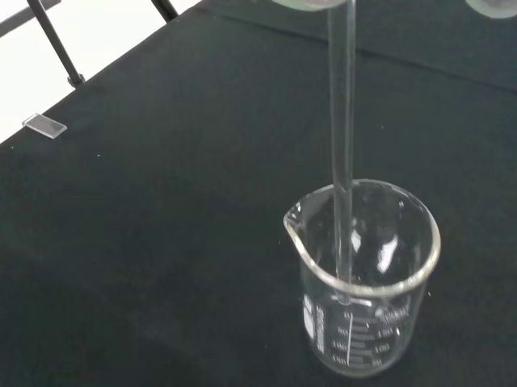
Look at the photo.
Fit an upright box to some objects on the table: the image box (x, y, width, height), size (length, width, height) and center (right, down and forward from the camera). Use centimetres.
1. clear glass beaker: [284, 180, 156, 197], [6.6, 6.5, 9.5], [5.4, 5.1, 27.0] cm

